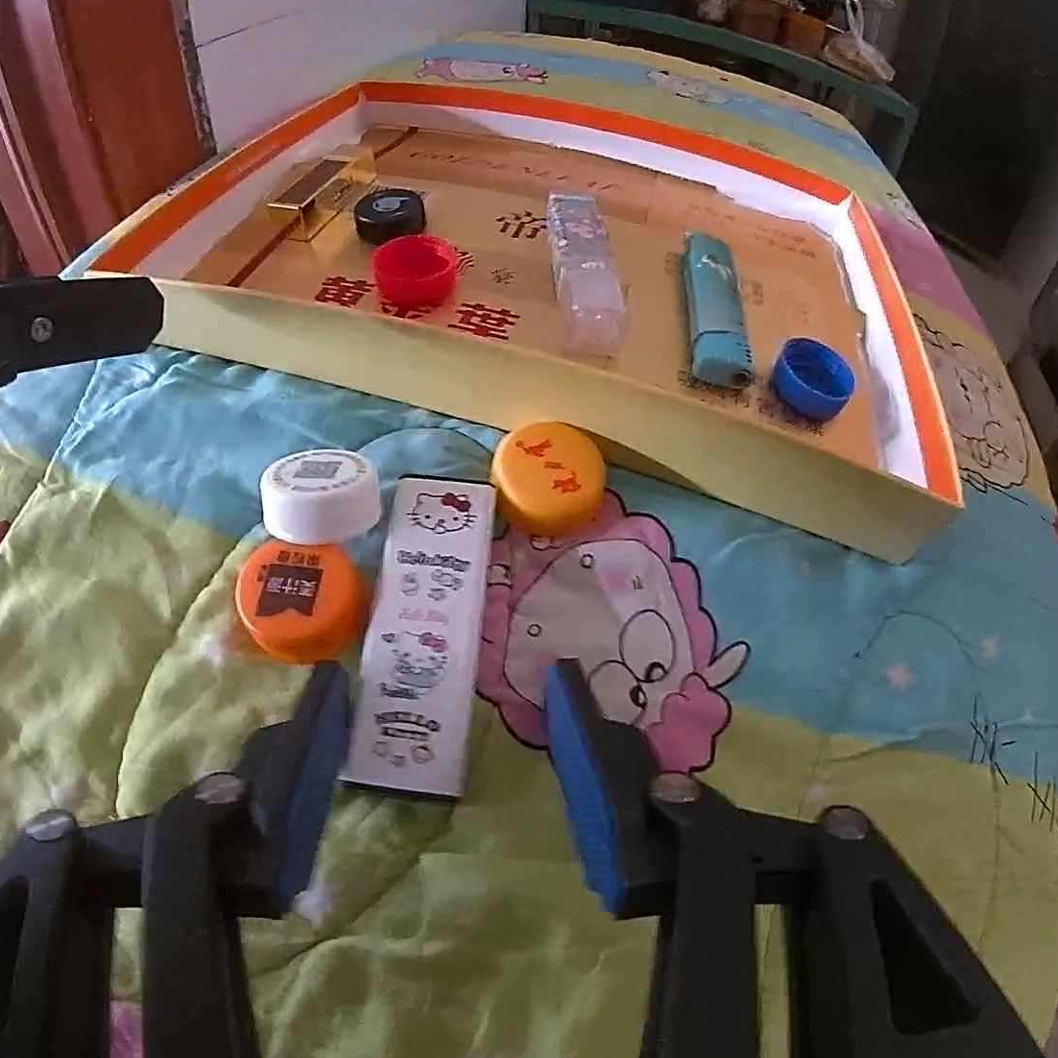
**Question:** Looking at this photo, which side of the teal lighter holds the white cap @ 320,495, left or right?
**Answer:** left

**Question:** Looking at the front of a transparency of this image, is the teal lighter on the left or right of the white cap @ 320,495?
**Answer:** right

**Question:** After a quarter turn clockwise of the image, which of the teal lighter or the white cap @ 320,495 lies closer to the right edge?
**Answer:** the teal lighter

**Question:** If this photo were flipped upside down, would the teal lighter appear above the white cap @ 320,495?
**Answer:** no

